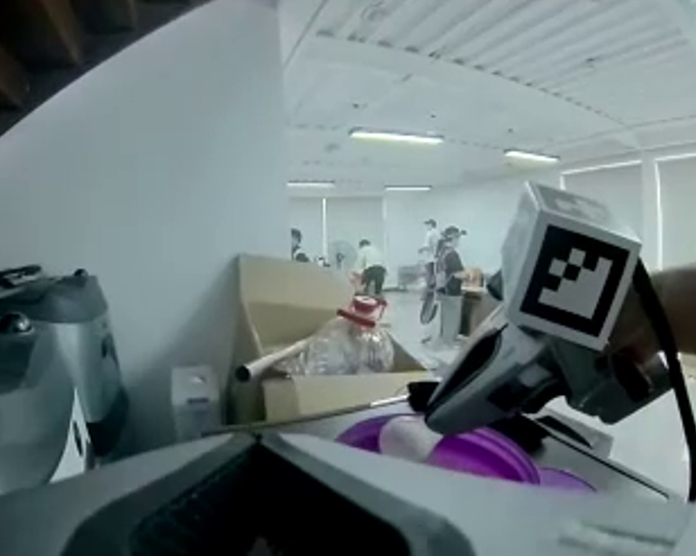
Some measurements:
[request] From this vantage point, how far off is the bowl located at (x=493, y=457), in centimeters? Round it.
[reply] About 29 cm.
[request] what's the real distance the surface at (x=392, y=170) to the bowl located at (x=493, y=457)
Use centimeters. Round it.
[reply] That's roughly 457 cm.
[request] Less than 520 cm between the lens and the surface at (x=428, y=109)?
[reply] yes
